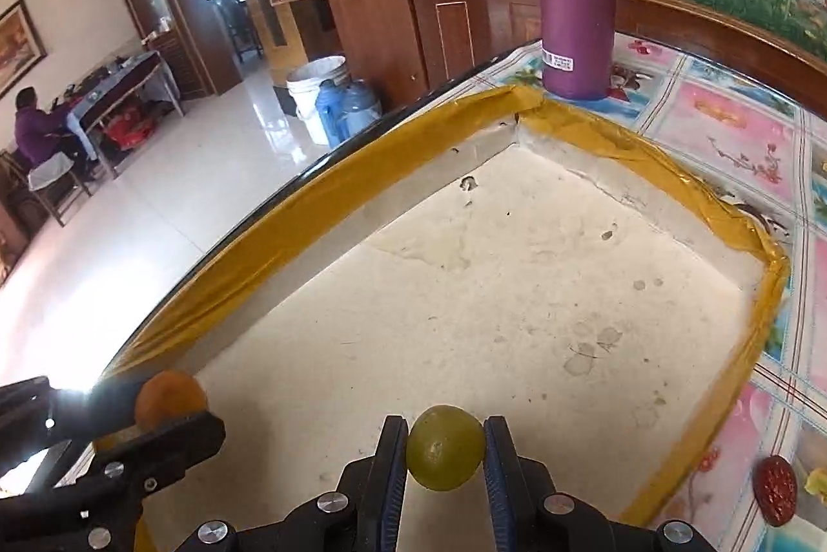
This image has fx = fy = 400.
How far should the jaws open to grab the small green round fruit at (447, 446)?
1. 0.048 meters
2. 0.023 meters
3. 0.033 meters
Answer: 2
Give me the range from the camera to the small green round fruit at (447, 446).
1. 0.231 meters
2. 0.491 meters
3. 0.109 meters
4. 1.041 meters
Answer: 3
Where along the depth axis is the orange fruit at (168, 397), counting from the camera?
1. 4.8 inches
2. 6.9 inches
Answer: 1
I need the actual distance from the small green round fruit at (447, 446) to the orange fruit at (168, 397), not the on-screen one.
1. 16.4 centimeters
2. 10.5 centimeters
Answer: 2
